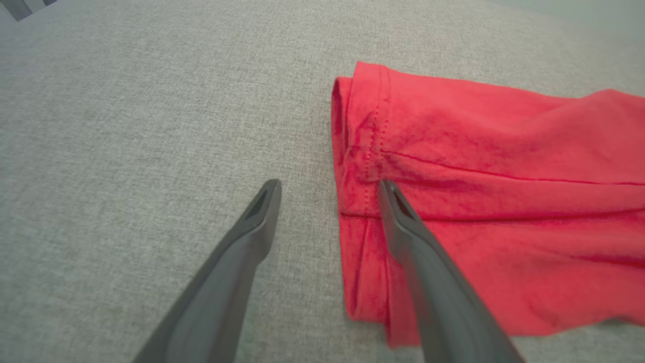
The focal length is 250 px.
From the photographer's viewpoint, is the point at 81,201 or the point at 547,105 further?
the point at 547,105

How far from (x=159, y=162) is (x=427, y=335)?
0.129m

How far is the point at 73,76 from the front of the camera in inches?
5.80

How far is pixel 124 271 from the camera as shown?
9.3 cm

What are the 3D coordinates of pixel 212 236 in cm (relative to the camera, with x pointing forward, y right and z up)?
(10.2, -4.7, -2.8)

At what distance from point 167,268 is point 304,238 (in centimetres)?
5.6

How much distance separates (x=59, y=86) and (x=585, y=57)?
415 millimetres

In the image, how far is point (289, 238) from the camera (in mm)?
104

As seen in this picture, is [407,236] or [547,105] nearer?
[407,236]

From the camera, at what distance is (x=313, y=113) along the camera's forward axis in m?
0.141

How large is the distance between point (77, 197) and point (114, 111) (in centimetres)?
5.3

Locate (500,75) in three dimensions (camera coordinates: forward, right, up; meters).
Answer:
(0.176, 0.129, 0.070)

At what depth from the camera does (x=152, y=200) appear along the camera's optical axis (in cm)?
10.8

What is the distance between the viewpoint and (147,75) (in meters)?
0.150

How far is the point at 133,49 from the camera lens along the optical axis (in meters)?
0.167

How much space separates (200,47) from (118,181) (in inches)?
4.40

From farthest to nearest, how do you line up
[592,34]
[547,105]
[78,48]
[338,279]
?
[592,34], [78,48], [547,105], [338,279]

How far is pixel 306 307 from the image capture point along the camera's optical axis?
0.093 meters

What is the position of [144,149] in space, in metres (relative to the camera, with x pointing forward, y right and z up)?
(0.121, -0.091, 0.011)

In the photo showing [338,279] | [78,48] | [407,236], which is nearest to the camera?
[407,236]

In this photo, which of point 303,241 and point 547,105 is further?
point 547,105

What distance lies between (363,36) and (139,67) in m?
0.162

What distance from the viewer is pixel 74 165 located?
11.3 cm
